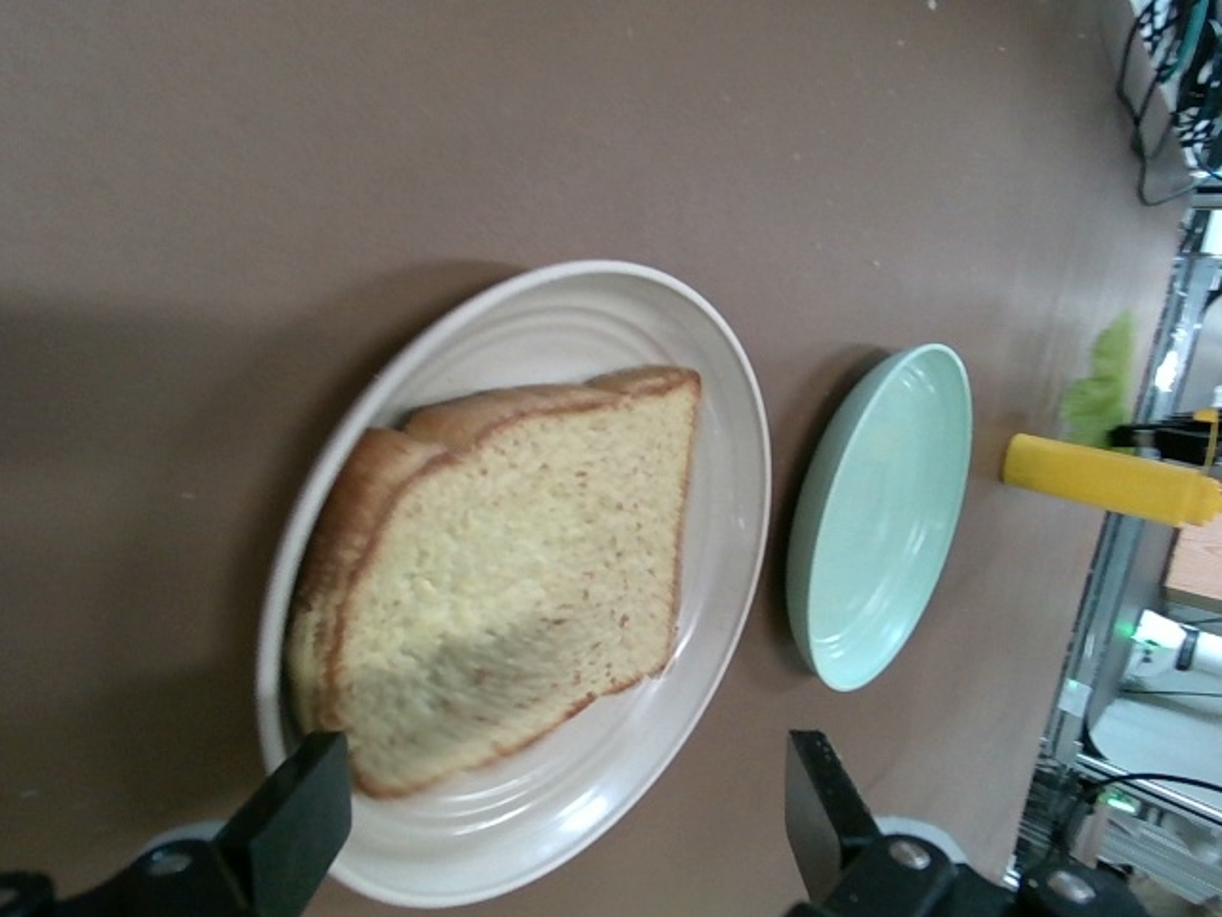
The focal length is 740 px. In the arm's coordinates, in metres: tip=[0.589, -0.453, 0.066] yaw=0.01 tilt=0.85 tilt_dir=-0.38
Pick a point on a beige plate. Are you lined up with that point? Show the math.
Beige plate: pixel (722, 383)
Going straight down, the gripper lands at: (439, 653)
Offset right in the picture ≈ 0.129 m
Offset up in the picture ≈ 0.047 m
Picture right, in the arm's axes = (cos(yaw), sin(yaw)) = (cos(0.01), sin(0.01)) = (1.000, 0.010)
Picture up, in the arm's axes = (-sin(yaw), cos(yaw)) = (-0.010, 1.000)
Move = offset right × picture right + offset up × picture up = 0.129 × (1.000, 0.010) + 0.047 × (-0.010, 1.000) = (0.129, 0.048) m
Goal = tip + move = (0.589, -0.453) + (0.129, 0.048) = (0.718, -0.405) m
Length of the move = √(0.129² + 0.048²) = 0.138 m
Lined up (within 0.02 m)? 0.138 ≥ 0.02, so no
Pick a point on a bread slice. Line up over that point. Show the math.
Bread slice: pixel (516, 554)
Going straight down, the gripper lands at: (439, 653)
Offset right in the picture ≈ 0.027 m
Offset up in the picture ≈ 0.020 m
Picture right, in the arm's axes = (cos(yaw), sin(yaw)) = (cos(0.01), sin(0.01)) = (1.000, 0.010)
Picture up, in the arm's axes = (-sin(yaw), cos(yaw)) = (-0.010, 1.000)
Move = offset right × picture right + offset up × picture up = 0.027 × (1.000, 0.010) + 0.020 × (-0.010, 1.000) = (0.027, 0.020) m
Goal = tip + move = (0.589, -0.453) + (0.027, 0.020) = (0.616, -0.433) m
Length of the move = √(0.027² + 0.020²) = 0.034 m
Lined up before moving (within 0.02 m)? 0.034 ≥ 0.02, so no
